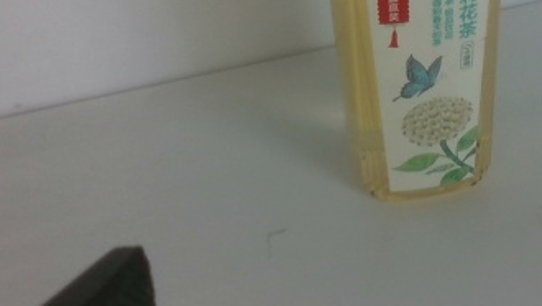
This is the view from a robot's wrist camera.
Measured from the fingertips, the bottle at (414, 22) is 0.15 meters away.
